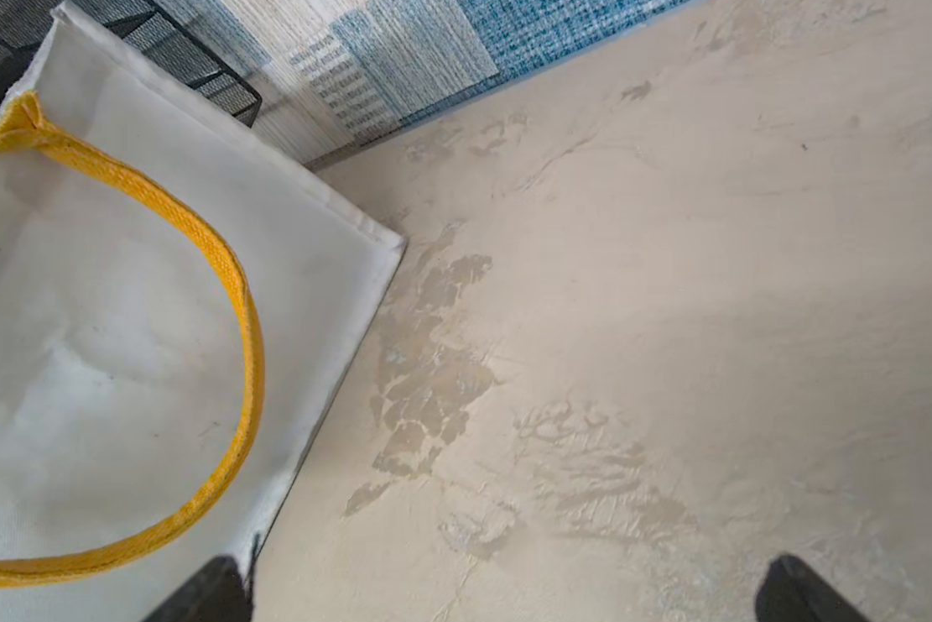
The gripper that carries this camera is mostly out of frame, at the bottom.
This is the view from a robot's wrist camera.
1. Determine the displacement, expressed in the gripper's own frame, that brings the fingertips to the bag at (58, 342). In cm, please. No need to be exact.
left: 24; down: 8; forward: 19
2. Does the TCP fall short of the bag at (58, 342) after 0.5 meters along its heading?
no
